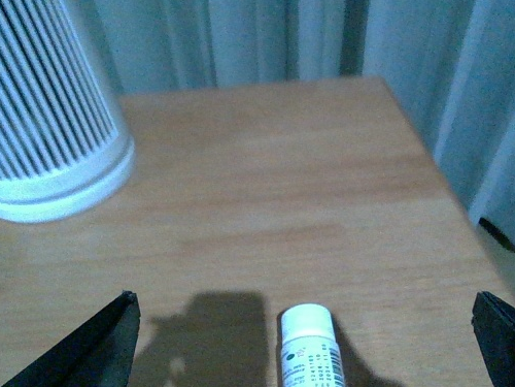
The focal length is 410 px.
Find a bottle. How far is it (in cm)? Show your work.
Location: (311, 382)
Opposite edges: (281, 374), (342, 367)
Apparent size = sqrt((342 - 281)^2 + (374 - 367)^2) = 61 px
Actual size: about 2.8 cm
Depth = focal length * actual size / apparent size = 410 * 2.8 / 61 = 18.8 cm
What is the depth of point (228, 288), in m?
0.246
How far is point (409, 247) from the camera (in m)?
0.264
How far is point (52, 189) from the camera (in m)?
0.280
